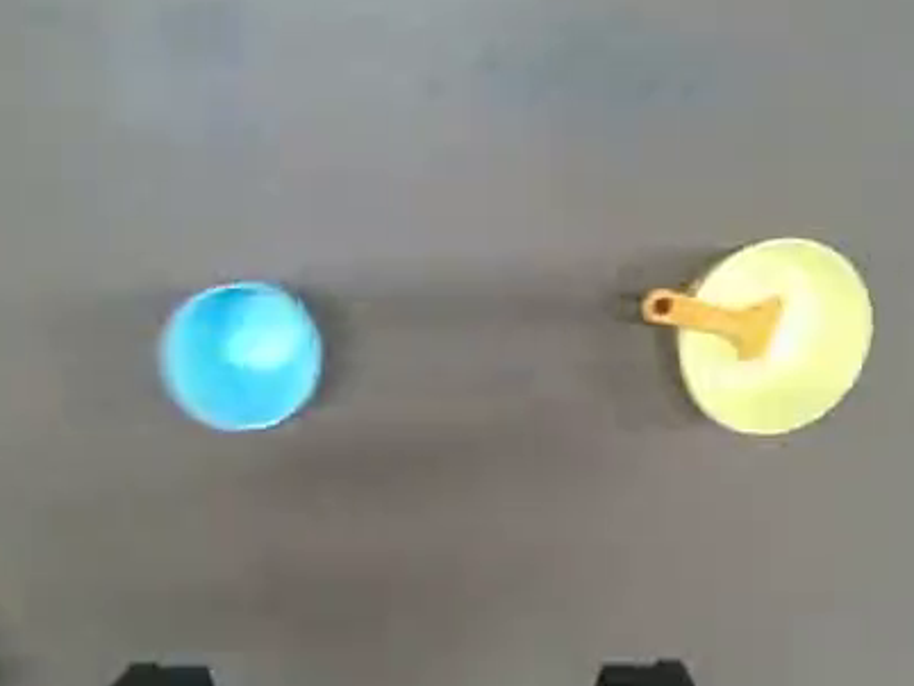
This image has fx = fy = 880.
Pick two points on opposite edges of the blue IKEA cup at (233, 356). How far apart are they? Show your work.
Actual span ≈ 8.5 cm
Endpoints: (158, 356), (323, 356)
Span in the image = 323 − 158 = 165 px
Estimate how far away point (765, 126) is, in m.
0.529
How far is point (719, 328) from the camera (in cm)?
52.1
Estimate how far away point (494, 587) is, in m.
0.596
